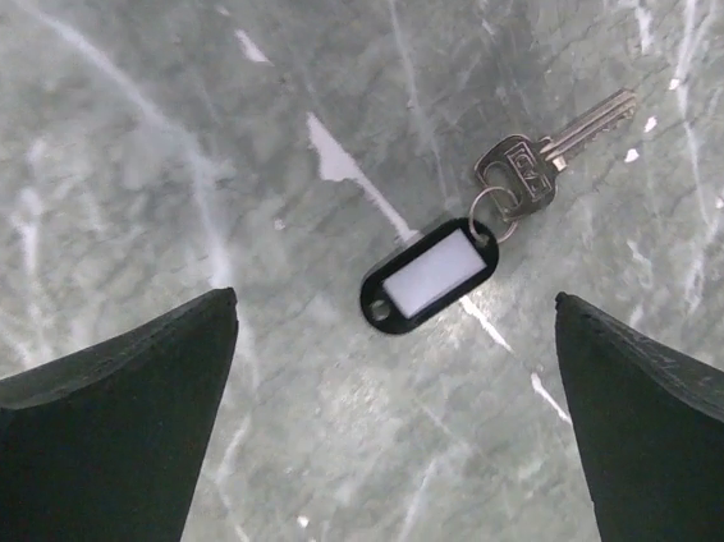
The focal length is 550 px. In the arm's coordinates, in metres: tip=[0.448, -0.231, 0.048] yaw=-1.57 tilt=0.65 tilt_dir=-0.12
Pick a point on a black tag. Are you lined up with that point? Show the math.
Black tag: at (435, 272)
Spot straight below the gripper: (390, 272)
Error right in the image ≈ 0.015 m
Error up in the image ≈ -0.001 m
Image right, in the arm's axes = (cos(yaw), sin(yaw)) = (cos(-1.57), sin(-1.57)) = (0.001, -1.000)
Image up, in the arm's axes = (-sin(yaw), cos(yaw)) = (1.000, 0.001)
Move = error right × image right + error up × image up = 0.015 × (0.001, -1.000) + (-0.001) × (1.000, 0.001) = (-0.001, -0.015) m
New position = tip + move = (0.448, -0.231) + (-0.001, -0.015) = (0.447, -0.246) m
Length of the move = √((-0.001)² + (-0.015)²) = 0.015 m
Lined up (within 0.02 m)? 0.015 < 0.02, so yes
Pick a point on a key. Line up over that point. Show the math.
Key: at (525, 159)
Spot straight below the gripper: (390, 272)
Error right in the image ≈ 0.041 m
Error up in the image ≈ 0.036 m
Image right, in the arm's axes = (cos(yaw), sin(yaw)) = (cos(-1.57), sin(-1.57)) = (0.001, -1.000)
Image up, in the arm's axes = (-sin(yaw), cos(yaw)) = (1.000, 0.001)
Move = error right × image right + error up × image up = 0.041 × (0.001, -1.000) + 0.036 × (1.000, 0.001) = (0.036, -0.041) m
New position = tip + move = (0.448, -0.231) + (0.036, -0.041) = (0.484, -0.272) m
Length of the move = √(0.036² + (-0.041)²) = 0.055 m
Lined up before the move (within 0.02 m)? 0.055 ≥ 0.02, so no
